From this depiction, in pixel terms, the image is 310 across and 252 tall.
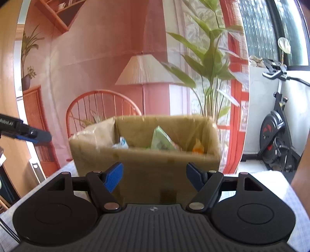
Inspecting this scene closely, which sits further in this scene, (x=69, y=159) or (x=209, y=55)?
(x=69, y=159)

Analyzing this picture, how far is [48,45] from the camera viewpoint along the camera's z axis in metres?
0.51

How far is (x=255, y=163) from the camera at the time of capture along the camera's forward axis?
4.045 ft

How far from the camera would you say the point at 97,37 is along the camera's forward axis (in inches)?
20.00

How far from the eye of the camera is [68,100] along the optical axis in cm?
60.4

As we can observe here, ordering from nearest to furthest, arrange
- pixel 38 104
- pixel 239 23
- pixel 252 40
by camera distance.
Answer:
pixel 239 23
pixel 38 104
pixel 252 40

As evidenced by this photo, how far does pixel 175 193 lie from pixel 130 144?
26.0 cm

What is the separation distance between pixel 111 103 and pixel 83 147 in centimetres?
38.3

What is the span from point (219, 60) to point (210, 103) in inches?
7.66

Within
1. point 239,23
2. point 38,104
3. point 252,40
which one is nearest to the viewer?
point 239,23

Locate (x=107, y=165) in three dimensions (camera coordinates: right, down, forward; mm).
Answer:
(-81, 66, 245)

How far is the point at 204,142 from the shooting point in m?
0.34

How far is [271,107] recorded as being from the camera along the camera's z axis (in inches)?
48.12

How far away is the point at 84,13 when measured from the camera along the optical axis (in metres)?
0.46

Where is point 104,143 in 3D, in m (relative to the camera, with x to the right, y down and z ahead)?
(-0.135, 0.041, 0.385)

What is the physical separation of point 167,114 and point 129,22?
0.44m

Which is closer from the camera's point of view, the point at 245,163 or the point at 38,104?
the point at 38,104

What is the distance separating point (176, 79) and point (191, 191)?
46.8 centimetres

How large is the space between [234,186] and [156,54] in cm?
56.7

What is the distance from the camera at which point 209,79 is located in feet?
1.83

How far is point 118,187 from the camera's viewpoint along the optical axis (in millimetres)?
260

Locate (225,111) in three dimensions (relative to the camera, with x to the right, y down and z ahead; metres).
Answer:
(0.321, -0.081, 0.593)

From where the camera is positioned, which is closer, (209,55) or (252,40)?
(209,55)
